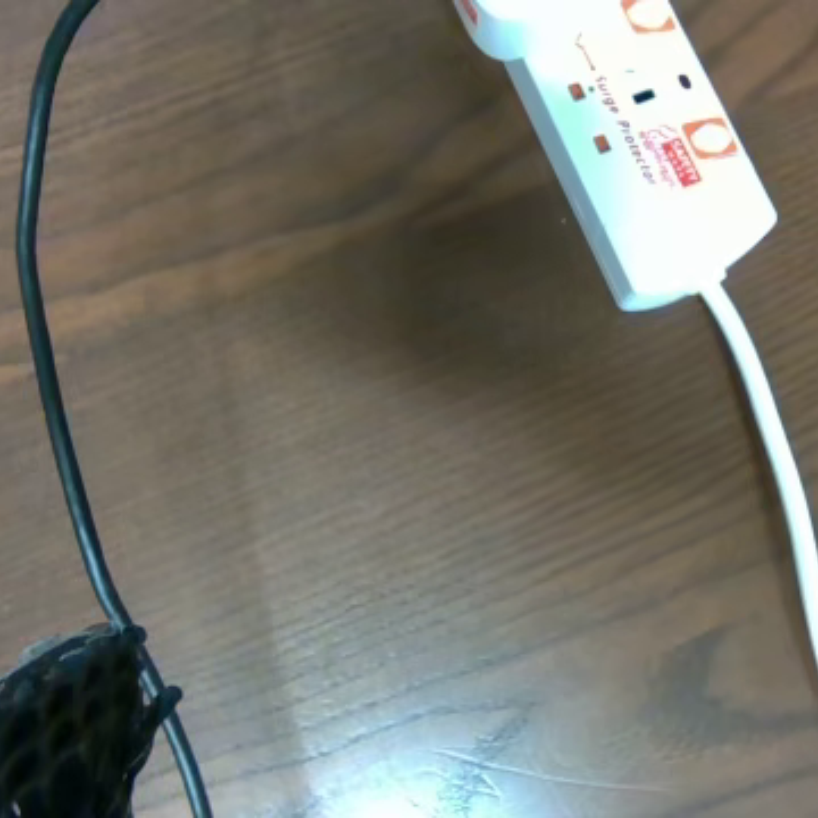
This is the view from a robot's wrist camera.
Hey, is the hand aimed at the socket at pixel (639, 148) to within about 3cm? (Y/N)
N

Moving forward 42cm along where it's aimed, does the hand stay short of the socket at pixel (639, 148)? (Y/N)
N

